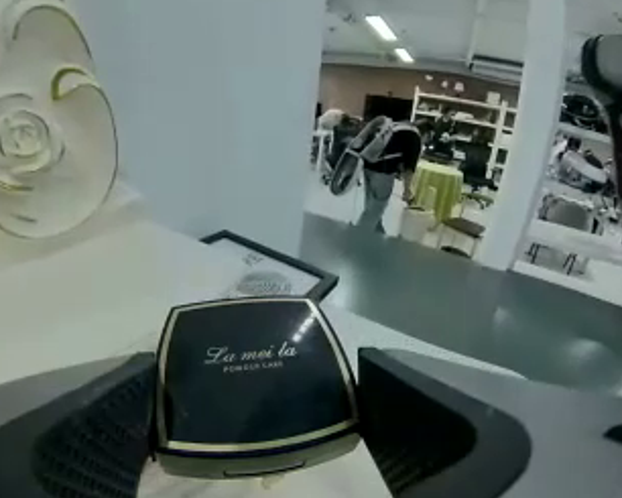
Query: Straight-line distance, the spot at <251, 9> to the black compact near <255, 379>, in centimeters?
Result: 47.4cm.
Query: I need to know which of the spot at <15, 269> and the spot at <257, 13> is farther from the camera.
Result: The spot at <257, 13>.
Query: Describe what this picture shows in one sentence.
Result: A gripper's dark jaws are around a black and gold case labelled "La mei la" near a white surface, while a person wearing a backpack bends over in a room with shelves and chairs behind.
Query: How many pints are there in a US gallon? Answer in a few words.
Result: Eight pints
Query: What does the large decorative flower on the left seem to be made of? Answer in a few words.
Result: Possibly paper or foam
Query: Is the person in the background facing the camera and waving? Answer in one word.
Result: No
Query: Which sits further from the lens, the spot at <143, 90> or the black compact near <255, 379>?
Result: The spot at <143, 90>.
